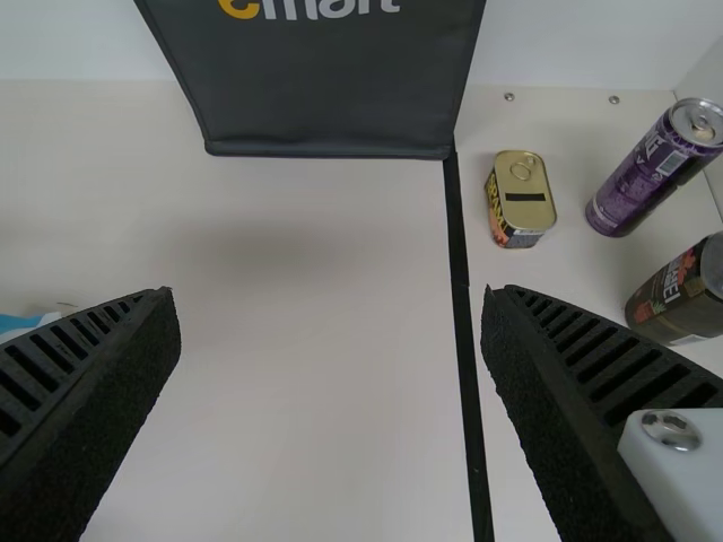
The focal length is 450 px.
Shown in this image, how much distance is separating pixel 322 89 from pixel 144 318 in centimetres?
40.6

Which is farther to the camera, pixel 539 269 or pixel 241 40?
pixel 539 269

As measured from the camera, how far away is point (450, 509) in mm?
383

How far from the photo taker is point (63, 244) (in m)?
0.485

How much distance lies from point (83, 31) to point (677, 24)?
70.1 cm

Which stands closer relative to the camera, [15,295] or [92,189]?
[15,295]

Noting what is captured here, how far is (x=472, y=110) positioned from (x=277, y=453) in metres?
0.469

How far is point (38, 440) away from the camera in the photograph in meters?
0.066

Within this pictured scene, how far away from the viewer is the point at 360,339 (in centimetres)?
44.6

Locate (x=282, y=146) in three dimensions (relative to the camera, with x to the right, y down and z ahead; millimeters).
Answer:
(-95, -148, 529)

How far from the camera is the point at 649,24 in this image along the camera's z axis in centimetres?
51.3

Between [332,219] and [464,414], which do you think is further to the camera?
[332,219]

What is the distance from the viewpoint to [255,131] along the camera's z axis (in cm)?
51.2

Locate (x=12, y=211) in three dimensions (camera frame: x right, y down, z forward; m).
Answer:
(-0.399, -0.067, 0.501)

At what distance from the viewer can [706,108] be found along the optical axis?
379 mm

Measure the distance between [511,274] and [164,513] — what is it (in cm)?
40.2

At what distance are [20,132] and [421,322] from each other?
0.546 meters

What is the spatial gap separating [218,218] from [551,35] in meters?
0.451

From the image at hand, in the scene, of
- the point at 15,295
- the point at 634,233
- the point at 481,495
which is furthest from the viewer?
the point at 634,233

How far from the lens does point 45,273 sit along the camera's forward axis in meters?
0.470

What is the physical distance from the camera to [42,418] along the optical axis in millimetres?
69

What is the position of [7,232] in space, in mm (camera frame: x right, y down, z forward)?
(-397, -43, 490)

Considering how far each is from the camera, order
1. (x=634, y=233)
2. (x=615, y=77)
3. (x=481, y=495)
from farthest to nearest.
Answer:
(x=615, y=77) > (x=634, y=233) > (x=481, y=495)
